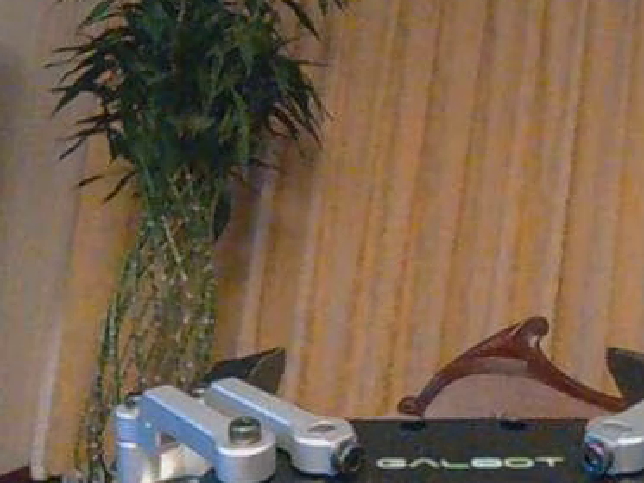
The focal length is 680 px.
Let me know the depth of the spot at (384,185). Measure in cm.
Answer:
244.5 cm.
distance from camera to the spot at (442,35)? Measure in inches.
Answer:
94.8 in.
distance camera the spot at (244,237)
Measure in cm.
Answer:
257.8 cm.
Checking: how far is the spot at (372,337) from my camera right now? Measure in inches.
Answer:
96.1 in.
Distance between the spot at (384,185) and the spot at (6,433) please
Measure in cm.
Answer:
161.1 cm.
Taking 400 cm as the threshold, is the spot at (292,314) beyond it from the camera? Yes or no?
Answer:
No.
